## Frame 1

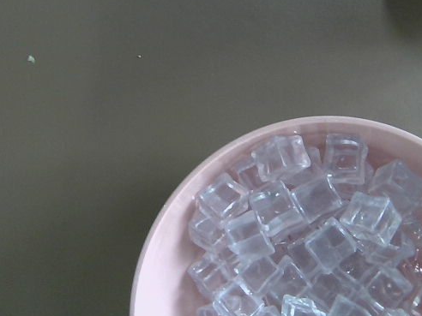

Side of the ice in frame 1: right.
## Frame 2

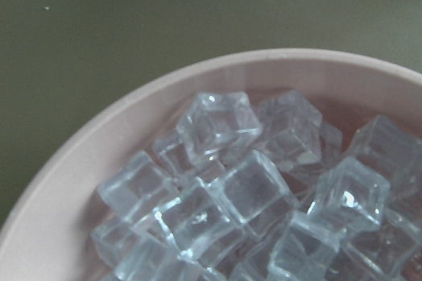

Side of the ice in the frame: left.
